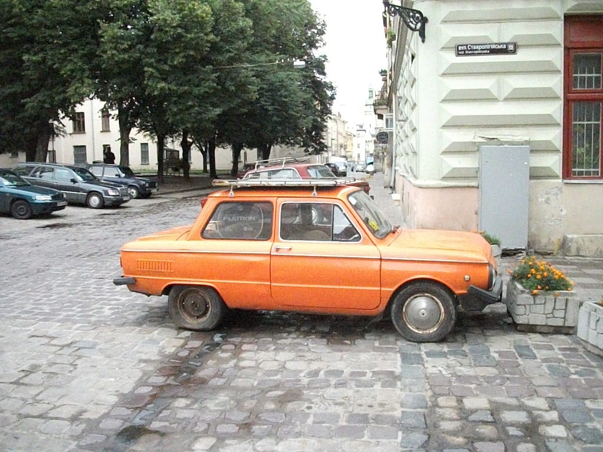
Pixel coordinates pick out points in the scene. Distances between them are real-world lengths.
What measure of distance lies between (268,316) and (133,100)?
26360 millimetres

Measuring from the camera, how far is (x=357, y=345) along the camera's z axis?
6273mm

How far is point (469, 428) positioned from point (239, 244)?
3071mm

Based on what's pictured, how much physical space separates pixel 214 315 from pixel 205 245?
0.75 metres

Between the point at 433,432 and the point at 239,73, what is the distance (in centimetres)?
2804

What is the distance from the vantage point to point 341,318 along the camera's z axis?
23.8ft

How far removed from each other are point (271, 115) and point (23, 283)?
31.3m

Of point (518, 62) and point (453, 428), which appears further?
point (518, 62)

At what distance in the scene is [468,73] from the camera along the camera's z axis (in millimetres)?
10852

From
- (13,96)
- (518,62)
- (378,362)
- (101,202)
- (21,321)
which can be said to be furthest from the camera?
(13,96)

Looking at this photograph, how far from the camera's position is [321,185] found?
6.62 meters

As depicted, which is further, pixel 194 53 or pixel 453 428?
pixel 194 53

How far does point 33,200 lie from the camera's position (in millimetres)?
19344

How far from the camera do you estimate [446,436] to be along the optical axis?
14.0 ft

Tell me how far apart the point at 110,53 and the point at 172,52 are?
8.72ft

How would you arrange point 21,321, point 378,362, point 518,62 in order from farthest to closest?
point 518,62, point 21,321, point 378,362

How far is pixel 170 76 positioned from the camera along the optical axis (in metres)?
28.2

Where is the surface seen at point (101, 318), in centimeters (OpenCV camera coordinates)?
(-233, 107, 752)

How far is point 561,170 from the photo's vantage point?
35.8 feet

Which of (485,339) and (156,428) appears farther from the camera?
(485,339)

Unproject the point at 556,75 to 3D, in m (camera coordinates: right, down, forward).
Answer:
(4.25, -2.51, 10.73)

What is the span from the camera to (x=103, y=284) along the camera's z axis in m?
9.46

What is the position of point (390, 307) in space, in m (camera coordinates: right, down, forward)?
(0.87, 0.80, 6.34)
